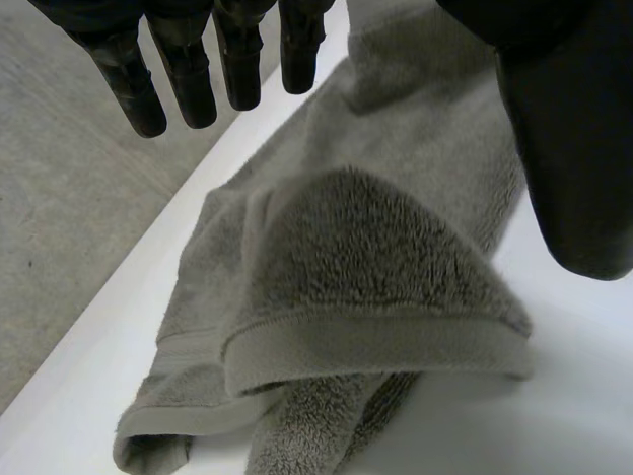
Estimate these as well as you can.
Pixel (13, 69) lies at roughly 55 centimetres from the camera.
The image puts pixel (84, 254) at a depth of 62 centimetres.
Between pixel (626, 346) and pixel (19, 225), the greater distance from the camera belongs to pixel (19, 225).
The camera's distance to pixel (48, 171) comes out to 58 centimetres.
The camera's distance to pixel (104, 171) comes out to 63 centimetres.
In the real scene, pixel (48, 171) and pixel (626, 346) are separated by 69 centimetres, point to point.
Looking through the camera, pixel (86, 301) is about 62 centimetres away.
